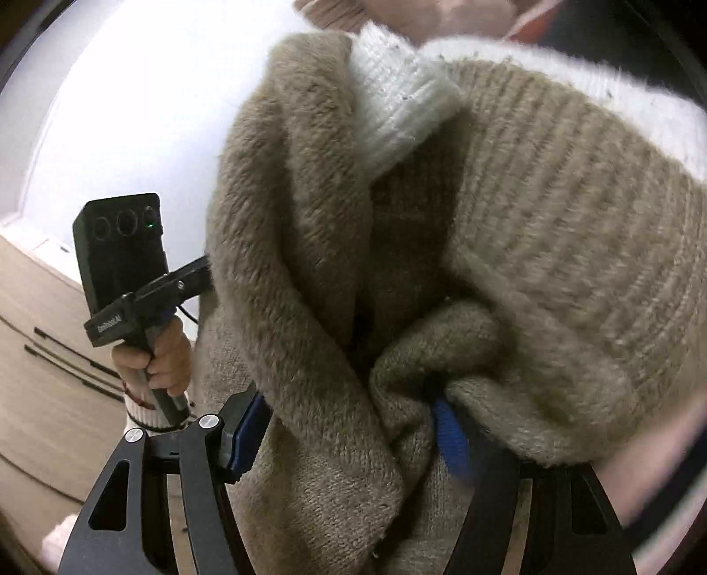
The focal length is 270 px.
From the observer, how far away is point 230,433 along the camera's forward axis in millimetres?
72

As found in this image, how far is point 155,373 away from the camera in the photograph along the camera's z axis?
17.0 cm

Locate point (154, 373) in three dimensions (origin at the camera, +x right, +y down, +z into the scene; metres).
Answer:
(-0.156, 0.058, 0.171)

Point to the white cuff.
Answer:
(398, 102)

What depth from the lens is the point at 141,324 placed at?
0.409 feet

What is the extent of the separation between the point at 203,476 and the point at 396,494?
6.2 cm

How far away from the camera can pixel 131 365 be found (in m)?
0.15

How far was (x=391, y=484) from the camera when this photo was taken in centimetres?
7.6

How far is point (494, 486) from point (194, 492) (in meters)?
0.07

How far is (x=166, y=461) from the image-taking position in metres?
0.06

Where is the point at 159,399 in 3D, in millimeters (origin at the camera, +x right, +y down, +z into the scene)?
(-162, 85, 179)

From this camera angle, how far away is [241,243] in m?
0.07

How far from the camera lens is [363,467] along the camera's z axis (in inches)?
3.05
